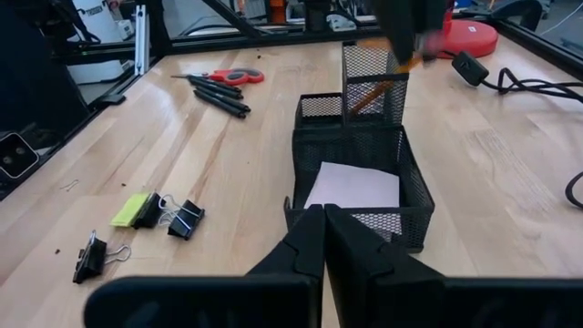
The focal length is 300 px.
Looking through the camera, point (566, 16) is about 110in away.
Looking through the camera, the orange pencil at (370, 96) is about 10in away.
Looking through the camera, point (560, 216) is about 10in away.
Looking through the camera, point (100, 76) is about 110in away.
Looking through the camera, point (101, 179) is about 14in away.
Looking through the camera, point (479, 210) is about 10in away.
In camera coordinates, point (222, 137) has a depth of 15in.
